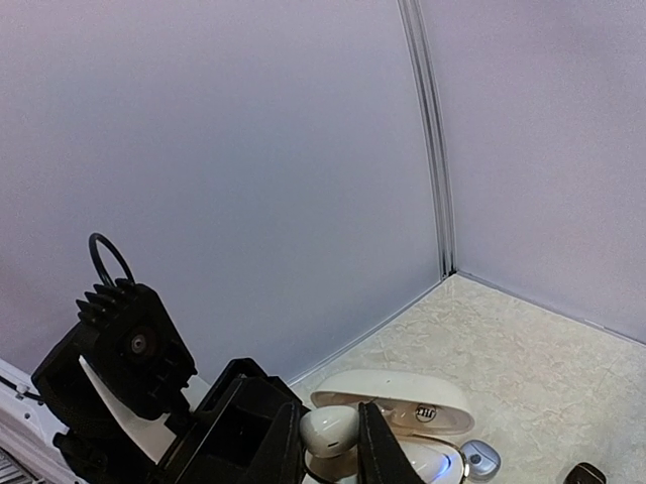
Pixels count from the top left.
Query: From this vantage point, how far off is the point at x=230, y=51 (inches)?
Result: The camera is 17 inches from the point at x=230, y=51.
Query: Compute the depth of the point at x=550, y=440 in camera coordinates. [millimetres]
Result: 351 millimetres or so.
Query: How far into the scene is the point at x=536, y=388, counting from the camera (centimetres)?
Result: Estimated at 44 centimetres.
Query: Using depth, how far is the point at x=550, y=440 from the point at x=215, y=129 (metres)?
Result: About 0.65 metres apart.
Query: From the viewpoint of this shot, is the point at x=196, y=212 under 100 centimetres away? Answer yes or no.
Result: Yes.
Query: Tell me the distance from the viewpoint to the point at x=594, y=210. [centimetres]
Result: Estimated at 45 centimetres.
